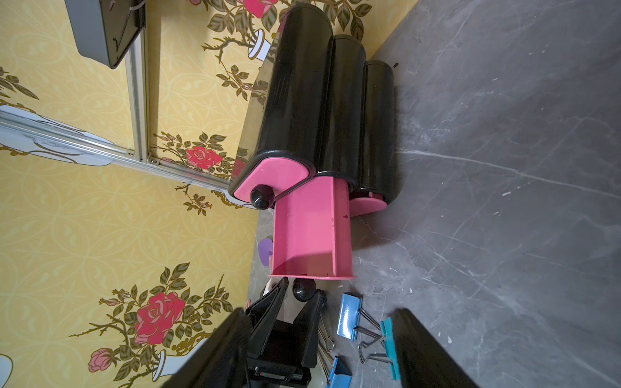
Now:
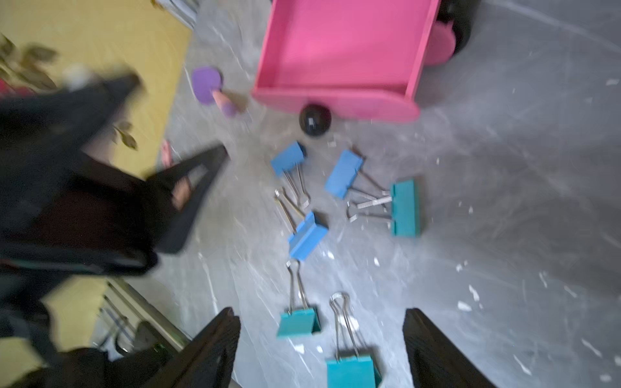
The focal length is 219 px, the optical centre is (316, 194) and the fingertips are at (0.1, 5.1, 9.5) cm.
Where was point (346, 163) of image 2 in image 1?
[348, 306]
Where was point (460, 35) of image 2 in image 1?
[382, 194]
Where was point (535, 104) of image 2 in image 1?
[461, 225]
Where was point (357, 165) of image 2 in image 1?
[357, 305]
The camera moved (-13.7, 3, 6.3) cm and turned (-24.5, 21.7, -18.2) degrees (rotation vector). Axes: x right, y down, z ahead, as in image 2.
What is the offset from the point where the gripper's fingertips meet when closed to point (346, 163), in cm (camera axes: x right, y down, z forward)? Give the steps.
Match in image 1: (348, 306)
Lens distortion: small
With the camera's turn undone = (348, 306) rotated by (24.5, -21.7, 18.2) degrees = (245, 198)
Shift in x = 245 - 346 = -101 px
Pixels from centre = 245 - 316 = -71 px
Depth = (focal length * move right - pixels from centre * move ahead) / shift = (219 * (-13.7) - (-71) * 6.3) / (-101) = (-3000.3 - (-447.3)) / (-101) = -2553 / (-101) = 25.3 cm
Right of the camera ≈ 3.5 cm
Down from the camera ≈ -3.4 cm
From the fingertips = (right, down, depth) - fingertips = (3.5, -3.4, 25.3) - (0.1, 5.1, 9.5) = (3.4, -8.5, 15.8) cm
Would closing now pinch that exact spot? no
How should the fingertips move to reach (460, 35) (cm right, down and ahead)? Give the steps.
Match in image 1: (382, 194)
Lens distortion: small
With the camera's turn undone = (382, 194) rotated by (24.5, -21.7, 18.2) degrees = (311, 106)
Shift in x = 311 - 460 = -149 px
Pixels from centre = 311 - 316 = -5 px
Depth = (focal length * move right - pixels from centre * move ahead) / shift = (219 * (-13.7) - (-5) * 6.3) / (-149) = (-3000.3 - (-31.5)) / (-149) = -2968.8 / (-149) = 19.9 cm
Right of the camera ≈ 13.0 cm
Down from the camera ≈ -13.6 cm
From the fingertips = (right, down, depth) - fingertips = (13.0, -13.6, 19.9) - (0.1, 5.1, 9.5) = (12.9, -18.7, 10.4) cm
Would closing now pinch that exact spot? no
